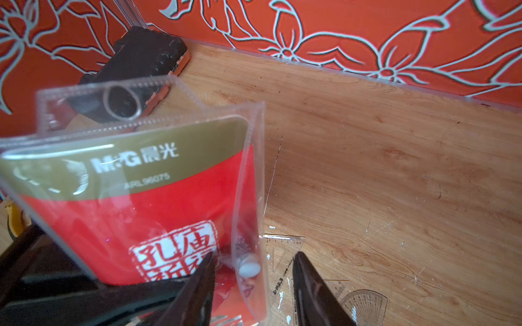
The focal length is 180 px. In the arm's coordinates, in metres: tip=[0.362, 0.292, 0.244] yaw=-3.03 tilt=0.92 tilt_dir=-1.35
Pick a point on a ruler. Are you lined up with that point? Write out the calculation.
Ruler: pixel (283, 246)
Going straight down, the gripper lands at: (276, 257)
Error right in the image: about 0.012 m
Error up in the image: about 0.016 m
Image right, in the arm's axes = (cos(yaw), sin(yaw)) = (cos(-3.03), sin(-3.03)) = (-0.994, -0.111)
Image up, in the arm's axes = (-sin(yaw), cos(yaw)) = (0.111, -0.994)
Move = error right * image right + error up * image up = 0.012 * (-0.994, -0.111) + 0.016 * (0.111, -0.994) = (-0.010, -0.017) m
Target = tip + move = (0.362, 0.292) + (-0.010, -0.017) = (0.352, 0.275) m
Distance to move = sqrt((-0.010)^2 + (-0.017)^2) = 0.01972 m
Lined up (within 0.02 m)? 0.01972 < 0.02, so yes
